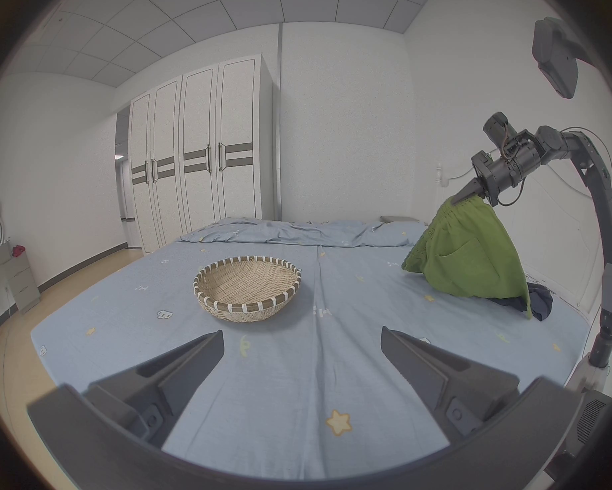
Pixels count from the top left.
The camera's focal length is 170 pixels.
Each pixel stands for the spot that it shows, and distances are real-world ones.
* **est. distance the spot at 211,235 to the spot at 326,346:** 0.936m.
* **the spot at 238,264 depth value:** 0.531m.
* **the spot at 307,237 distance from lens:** 0.920m.
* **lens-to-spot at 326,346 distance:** 0.300m.
